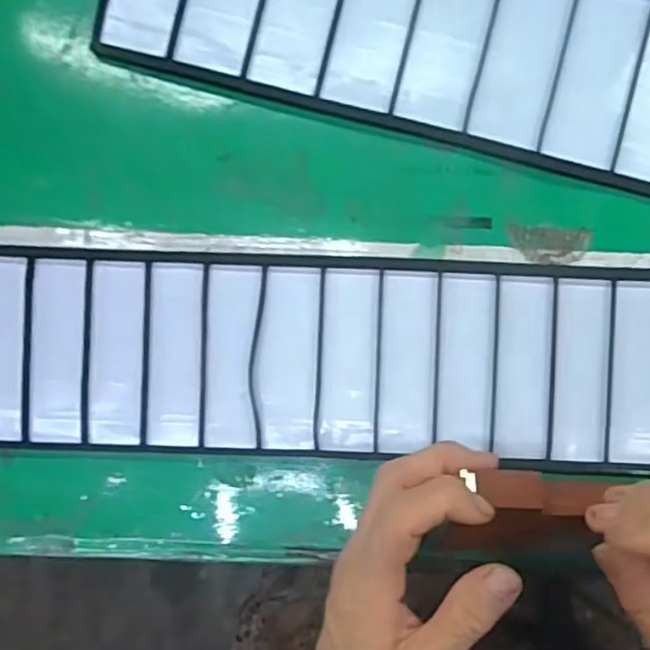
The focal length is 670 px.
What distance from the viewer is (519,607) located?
37.4 cm

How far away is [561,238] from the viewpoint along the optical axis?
328 millimetres

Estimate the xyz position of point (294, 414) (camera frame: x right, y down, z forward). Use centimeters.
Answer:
(-1.2, 4.6, 32.8)

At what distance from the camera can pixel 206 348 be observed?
0.343m

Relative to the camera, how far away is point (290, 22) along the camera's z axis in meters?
0.371

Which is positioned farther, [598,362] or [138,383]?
[138,383]

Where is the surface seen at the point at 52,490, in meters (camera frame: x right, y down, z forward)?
(-0.131, 0.086, 0.345)

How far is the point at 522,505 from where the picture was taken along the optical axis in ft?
0.794

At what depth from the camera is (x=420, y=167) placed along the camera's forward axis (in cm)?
34.6

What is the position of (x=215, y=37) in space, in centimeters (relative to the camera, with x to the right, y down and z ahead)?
(-4.7, -13.3, 37.3)

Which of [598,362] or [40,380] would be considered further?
[40,380]

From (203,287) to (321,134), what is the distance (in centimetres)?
9.5

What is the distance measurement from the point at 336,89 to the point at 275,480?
194mm

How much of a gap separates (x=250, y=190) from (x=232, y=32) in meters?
0.076

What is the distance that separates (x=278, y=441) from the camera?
1.075 feet

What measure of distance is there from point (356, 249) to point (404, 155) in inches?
2.03

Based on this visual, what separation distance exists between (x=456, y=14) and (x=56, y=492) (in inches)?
12.05

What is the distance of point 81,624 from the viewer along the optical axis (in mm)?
997

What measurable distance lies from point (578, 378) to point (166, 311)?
0.205 meters

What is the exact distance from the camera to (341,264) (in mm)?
341
